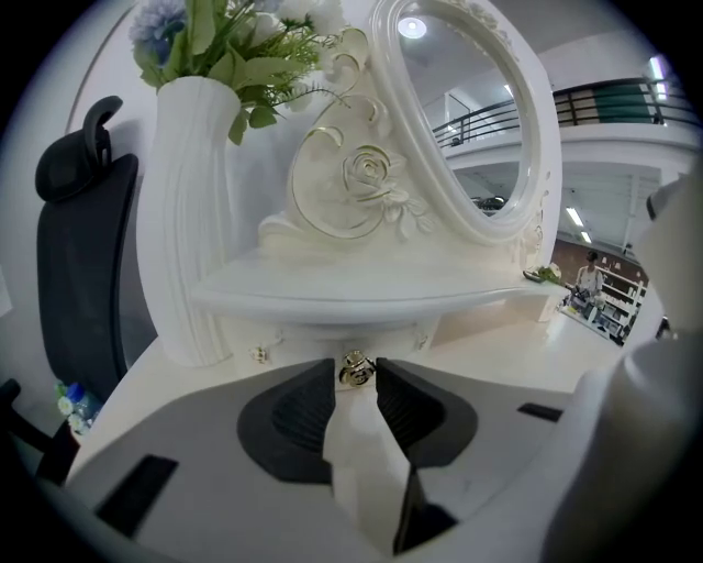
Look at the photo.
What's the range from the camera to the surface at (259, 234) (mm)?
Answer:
Depth: 174 mm.
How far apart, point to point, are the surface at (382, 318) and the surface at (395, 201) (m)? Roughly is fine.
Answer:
I get 0.18 m.
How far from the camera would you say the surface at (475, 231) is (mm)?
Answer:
I'd say 244 mm.
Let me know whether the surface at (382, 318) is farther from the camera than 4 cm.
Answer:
Yes.
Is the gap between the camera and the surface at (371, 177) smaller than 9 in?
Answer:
Yes.
